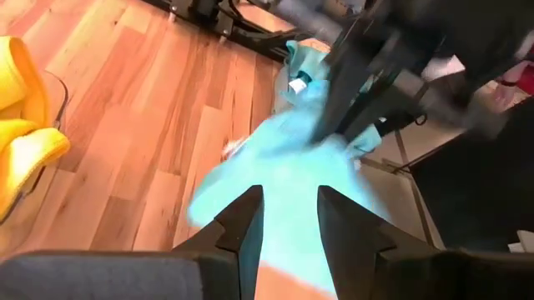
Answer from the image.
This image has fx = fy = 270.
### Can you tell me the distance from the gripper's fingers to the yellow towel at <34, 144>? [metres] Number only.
0.221

